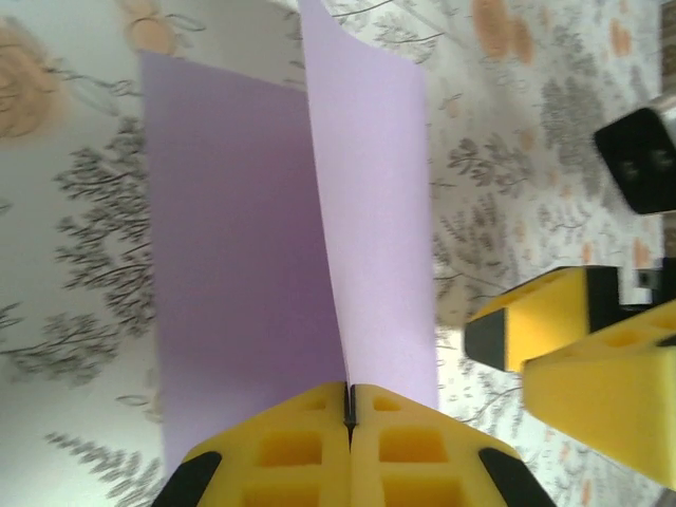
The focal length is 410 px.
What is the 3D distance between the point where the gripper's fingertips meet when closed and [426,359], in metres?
0.113

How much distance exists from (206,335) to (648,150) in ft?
0.570

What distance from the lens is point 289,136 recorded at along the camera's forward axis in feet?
0.480

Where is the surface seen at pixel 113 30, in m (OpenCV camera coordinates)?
(-0.061, -0.060, 0.108)

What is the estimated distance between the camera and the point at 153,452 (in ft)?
0.372

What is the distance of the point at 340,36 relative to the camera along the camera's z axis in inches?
6.46

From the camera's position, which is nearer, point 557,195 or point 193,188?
point 193,188

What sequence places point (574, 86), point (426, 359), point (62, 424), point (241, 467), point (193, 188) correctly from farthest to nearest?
point (574, 86), point (426, 359), point (193, 188), point (62, 424), point (241, 467)

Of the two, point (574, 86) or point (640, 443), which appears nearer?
point (640, 443)

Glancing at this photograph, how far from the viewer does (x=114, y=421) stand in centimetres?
10.7

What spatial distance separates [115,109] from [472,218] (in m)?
0.180

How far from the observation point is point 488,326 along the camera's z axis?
7.25 inches

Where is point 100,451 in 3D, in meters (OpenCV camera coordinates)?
(-0.062, 0.051, 0.105)

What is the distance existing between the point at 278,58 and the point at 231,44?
18 mm

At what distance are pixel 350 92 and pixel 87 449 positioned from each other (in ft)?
0.486

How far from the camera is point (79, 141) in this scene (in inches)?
4.05

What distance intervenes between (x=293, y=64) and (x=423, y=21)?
9.1 centimetres

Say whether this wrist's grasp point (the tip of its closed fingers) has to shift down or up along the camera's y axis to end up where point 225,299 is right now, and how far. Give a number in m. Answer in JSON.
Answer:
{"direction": "up", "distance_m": 0.020}

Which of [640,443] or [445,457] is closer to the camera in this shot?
[445,457]

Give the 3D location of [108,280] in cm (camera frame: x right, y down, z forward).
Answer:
(-6.1, 0.7, 10.7)

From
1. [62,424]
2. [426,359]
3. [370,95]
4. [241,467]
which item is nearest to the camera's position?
[241,467]

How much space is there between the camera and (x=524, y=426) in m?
0.268

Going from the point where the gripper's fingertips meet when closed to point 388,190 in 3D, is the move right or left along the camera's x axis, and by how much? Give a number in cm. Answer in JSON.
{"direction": "right", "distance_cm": 1.9}

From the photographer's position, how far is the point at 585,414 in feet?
0.357

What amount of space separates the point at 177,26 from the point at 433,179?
13.0 cm

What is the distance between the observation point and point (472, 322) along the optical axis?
7.31 inches

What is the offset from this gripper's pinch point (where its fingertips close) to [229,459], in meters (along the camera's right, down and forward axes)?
(-0.019, -0.003, -0.031)
